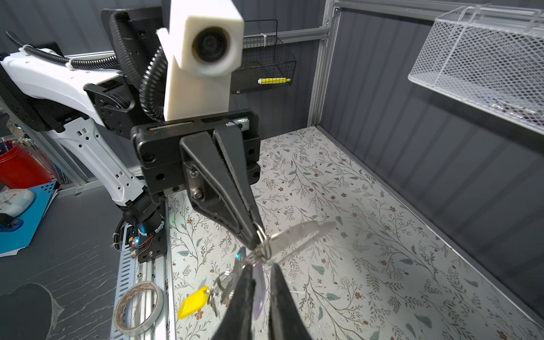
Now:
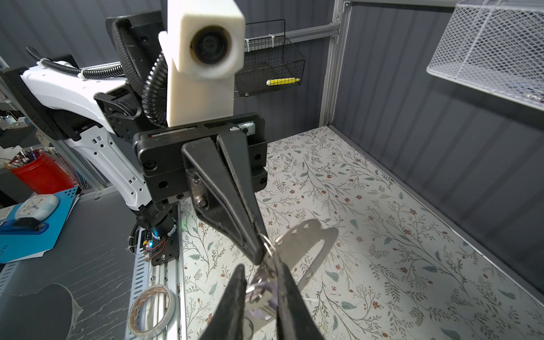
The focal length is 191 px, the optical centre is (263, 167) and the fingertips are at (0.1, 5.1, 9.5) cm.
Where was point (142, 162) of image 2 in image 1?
[141, 155]
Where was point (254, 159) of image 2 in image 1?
[248, 153]
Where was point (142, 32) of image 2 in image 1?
[140, 26]
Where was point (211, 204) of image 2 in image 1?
[207, 196]
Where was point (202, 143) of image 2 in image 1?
[199, 137]
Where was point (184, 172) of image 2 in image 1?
[181, 165]
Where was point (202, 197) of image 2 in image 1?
[198, 189]
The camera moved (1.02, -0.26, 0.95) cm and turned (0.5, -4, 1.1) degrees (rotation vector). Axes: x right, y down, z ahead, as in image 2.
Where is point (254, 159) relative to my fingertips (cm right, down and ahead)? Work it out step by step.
Same point in image 1: (248, 153)
Lens distortion: small
With the camera's turn undone = (248, 153) rotated by (-0.5, 4, -1.1) degrees = (261, 155)
Shift in x = 261 - 254 = 7 px, too small to triangulate
Estimated depth ~ 17.9 cm
Right of the camera = (x - centre x) * depth / focal length = (254 - 263) * 17.9 / 191 = -0.8 cm
Down from the camera = (y - centre y) * depth / focal length = (159 - 167) * 17.9 / 191 = -0.7 cm
Offset = (right, down, depth) - fingertips = (-0.8, -0.7, 17.9) - (0.1, 5.1, 9.5) = (-0.9, -5.8, 8.4) cm
Between the fingers? no
